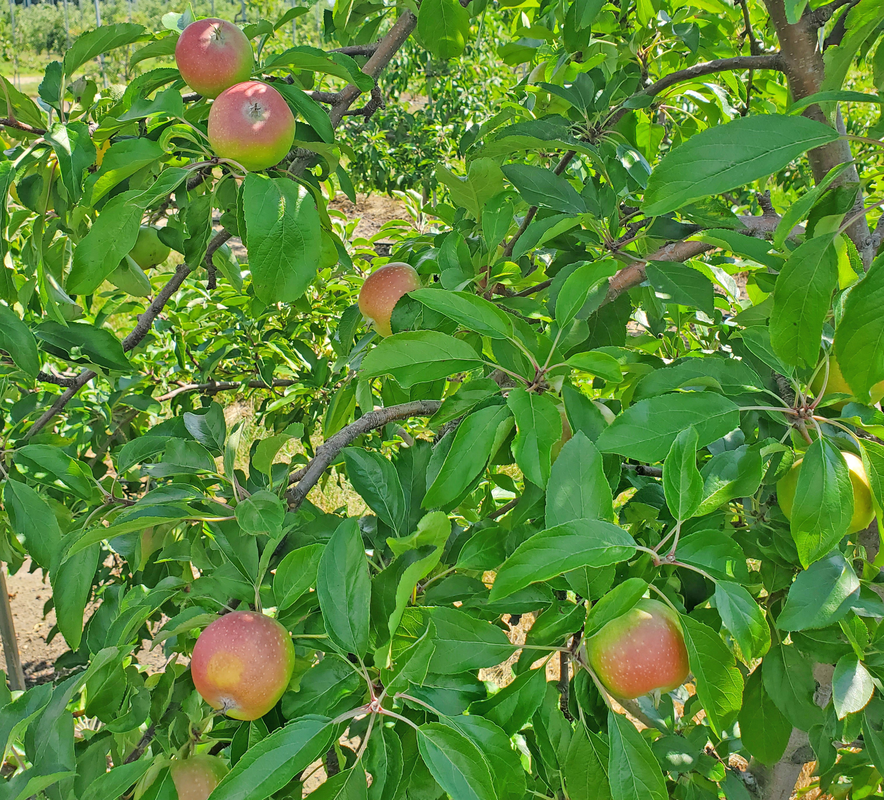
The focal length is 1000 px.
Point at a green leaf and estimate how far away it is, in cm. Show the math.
Pixel: (729, 158)
Edge pixels: (645, 192), (821, 123)
Apparent size = sqrt((821 - 645)**2 + (192 - 123)**2) = 189 px
True size ~ 10.0 cm
Depth = focal length * true size / apparent size = 1000 * 10.0 / 189 = 52.9 cm
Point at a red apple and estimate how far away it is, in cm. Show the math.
Pixel: (243, 664)
Edge pixels: (224, 713), (262, 614)
Apparent size = sqrt((262 - 224)**2 + (713 - 614)**2) = 106 px
True size ~ 6.5 cm
Depth = focal length * true size / apparent size = 1000 * 6.5 / 106 = 61.3 cm
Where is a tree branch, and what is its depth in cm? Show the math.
Pixel: (127, 342)
Edge pixels: (27, 437), (228, 234)
Apparent size = sqrt((228 - 27)**2 + (437 - 234)**2) = 286 px
True size ~ 25.7 cm
Depth = focal length * true size / apparent size = 1000 * 25.7 / 286 = 89.9 cm
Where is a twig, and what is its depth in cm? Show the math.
Pixel: (705, 71)
Edge pixels: (604, 125), (778, 53)
Apparent size = sqrt((778 - 604)**2 + (125 - 53)**2) = 188 px
True size ~ 15.4 cm
Depth = focal length * true size / apparent size = 1000 * 15.4 / 188 = 81.9 cm
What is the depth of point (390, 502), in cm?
67.5
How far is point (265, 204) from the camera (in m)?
0.67
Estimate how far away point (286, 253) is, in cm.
66.6
